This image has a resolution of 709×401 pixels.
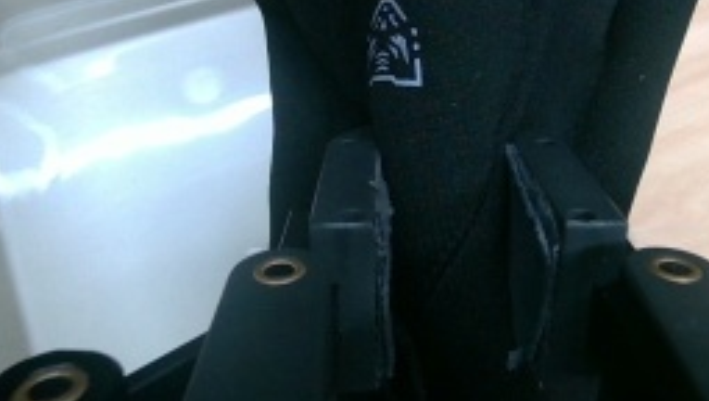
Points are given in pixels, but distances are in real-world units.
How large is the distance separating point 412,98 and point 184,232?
0.164 metres

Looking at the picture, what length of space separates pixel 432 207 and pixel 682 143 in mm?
219

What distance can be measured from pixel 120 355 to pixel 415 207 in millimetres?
171

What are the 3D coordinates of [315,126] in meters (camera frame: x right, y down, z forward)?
(-0.007, -0.015, 0.120)

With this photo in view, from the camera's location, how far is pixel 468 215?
0.096 metres

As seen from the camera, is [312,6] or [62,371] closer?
[62,371]

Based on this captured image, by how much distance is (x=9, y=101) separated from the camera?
24.5 centimetres

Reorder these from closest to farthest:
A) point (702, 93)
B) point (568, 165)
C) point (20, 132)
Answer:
point (568, 165)
point (20, 132)
point (702, 93)

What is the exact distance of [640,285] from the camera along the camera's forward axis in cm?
7.0

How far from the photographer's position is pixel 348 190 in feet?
0.289

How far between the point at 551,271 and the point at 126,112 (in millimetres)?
208

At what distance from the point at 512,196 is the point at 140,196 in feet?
0.593

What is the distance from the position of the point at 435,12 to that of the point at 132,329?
0.184 m

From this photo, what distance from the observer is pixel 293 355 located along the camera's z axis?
0.062 meters

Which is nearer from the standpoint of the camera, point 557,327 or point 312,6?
point 557,327

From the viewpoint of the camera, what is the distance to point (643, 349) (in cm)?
6.5

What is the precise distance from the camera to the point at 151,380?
70 millimetres

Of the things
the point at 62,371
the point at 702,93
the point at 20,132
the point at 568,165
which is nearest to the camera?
the point at 62,371

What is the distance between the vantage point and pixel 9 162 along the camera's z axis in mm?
240

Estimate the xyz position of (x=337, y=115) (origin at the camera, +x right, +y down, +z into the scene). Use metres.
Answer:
(-0.003, -0.016, 0.116)

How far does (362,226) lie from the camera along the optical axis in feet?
0.263

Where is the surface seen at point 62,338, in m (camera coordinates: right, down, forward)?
(-0.105, 0.050, 0.228)

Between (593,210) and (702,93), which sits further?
(702,93)
